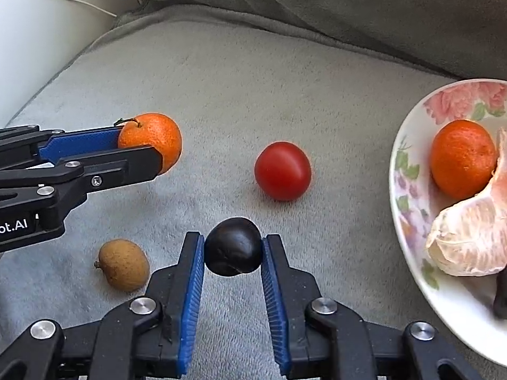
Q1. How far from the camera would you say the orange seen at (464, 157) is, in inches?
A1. 5.1 inches.

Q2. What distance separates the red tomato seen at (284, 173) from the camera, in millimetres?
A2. 174 millimetres.

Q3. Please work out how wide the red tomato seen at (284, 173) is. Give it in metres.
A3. 0.032 metres.

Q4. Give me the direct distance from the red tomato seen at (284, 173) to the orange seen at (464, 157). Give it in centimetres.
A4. 9.6 centimetres.

